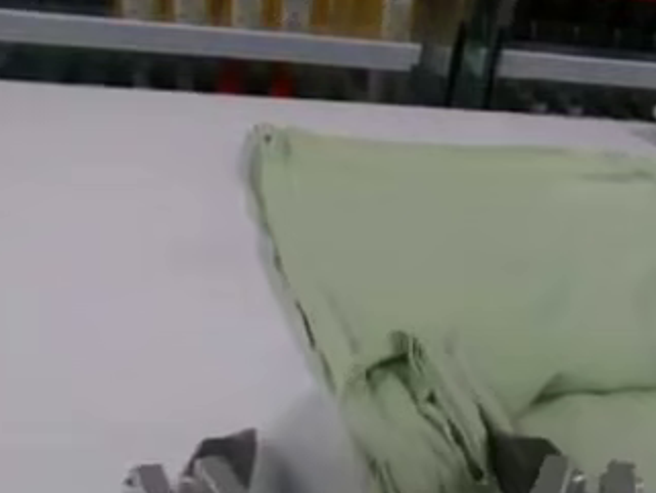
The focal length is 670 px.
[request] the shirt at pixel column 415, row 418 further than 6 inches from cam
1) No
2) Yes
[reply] 2
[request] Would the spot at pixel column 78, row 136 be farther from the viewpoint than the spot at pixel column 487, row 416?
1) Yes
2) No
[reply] 1
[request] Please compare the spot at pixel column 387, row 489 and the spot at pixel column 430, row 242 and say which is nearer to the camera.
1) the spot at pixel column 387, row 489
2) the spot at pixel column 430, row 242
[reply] 1
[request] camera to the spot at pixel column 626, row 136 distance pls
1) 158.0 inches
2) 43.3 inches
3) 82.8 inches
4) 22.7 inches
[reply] 4
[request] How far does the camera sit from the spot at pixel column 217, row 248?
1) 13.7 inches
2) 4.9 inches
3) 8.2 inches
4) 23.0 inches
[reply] 1
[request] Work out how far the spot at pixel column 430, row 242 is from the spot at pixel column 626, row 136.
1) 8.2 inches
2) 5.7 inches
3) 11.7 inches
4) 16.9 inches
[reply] 3
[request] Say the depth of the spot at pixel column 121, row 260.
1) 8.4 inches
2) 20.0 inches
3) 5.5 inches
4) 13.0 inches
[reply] 4
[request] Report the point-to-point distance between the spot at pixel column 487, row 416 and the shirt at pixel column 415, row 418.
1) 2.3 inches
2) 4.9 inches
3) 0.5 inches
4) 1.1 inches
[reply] 4
